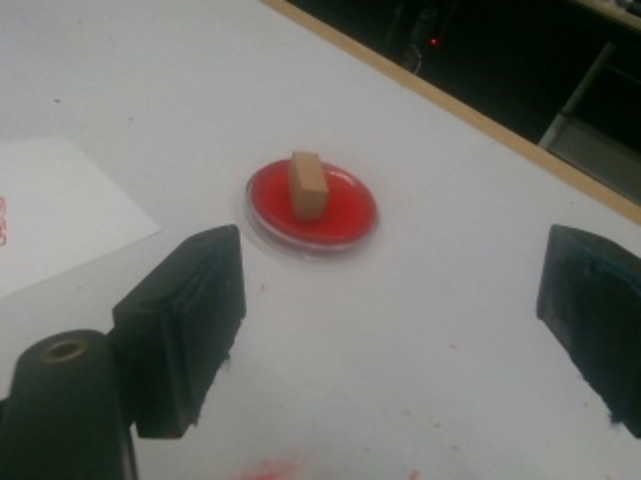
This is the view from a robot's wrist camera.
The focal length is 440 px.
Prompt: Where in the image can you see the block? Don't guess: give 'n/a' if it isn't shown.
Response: 307,185

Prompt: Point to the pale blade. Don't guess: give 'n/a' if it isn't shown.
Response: n/a

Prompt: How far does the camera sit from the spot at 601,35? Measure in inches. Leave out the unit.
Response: 36.8

